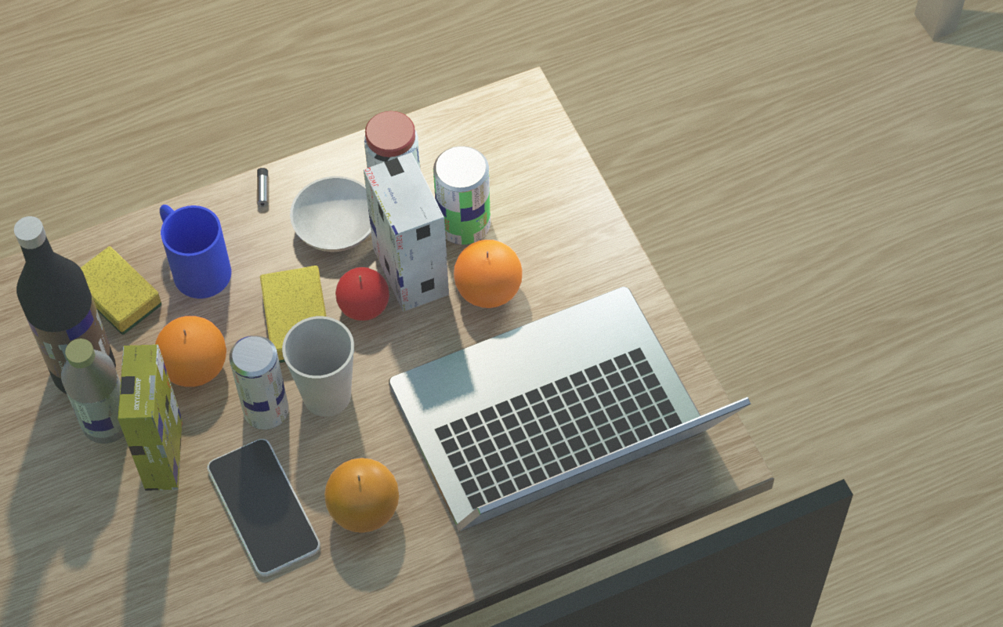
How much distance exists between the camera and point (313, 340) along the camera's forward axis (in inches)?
89.18

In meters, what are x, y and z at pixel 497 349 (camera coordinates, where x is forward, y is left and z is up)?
(2.328, 0.004, -0.042)

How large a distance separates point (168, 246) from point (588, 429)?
1.751 ft

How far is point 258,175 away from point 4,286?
0.336 meters

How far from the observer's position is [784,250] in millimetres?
3200

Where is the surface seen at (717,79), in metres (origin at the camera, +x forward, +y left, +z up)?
(3.380, -0.369, 0.400)

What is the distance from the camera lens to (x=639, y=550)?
2.932 m

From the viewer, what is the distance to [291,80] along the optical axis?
339.0 centimetres

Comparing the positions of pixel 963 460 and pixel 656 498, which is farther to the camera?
pixel 963 460

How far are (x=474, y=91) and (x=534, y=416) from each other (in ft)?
1.589

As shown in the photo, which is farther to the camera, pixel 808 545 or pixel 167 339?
pixel 167 339

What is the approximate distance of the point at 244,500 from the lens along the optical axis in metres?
2.235

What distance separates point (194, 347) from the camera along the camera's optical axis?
7.425ft

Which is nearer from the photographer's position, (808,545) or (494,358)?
(808,545)

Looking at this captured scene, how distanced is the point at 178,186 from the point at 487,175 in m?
1.084

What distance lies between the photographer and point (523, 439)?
2.266 meters

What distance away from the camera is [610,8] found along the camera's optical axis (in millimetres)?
3463
